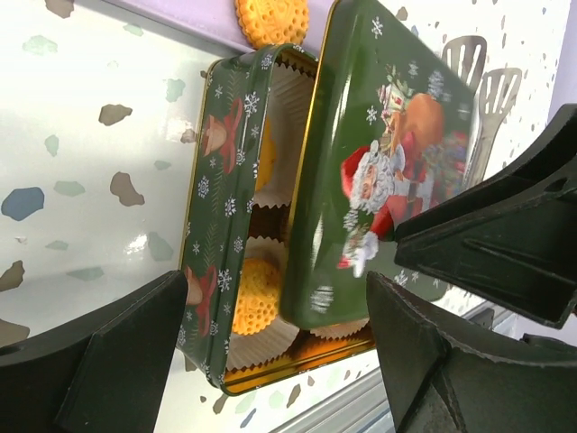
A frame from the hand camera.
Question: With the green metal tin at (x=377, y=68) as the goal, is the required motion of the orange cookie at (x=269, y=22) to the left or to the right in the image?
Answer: right

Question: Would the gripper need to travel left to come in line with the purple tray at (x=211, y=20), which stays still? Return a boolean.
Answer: true

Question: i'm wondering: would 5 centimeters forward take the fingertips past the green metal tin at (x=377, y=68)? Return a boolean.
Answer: false

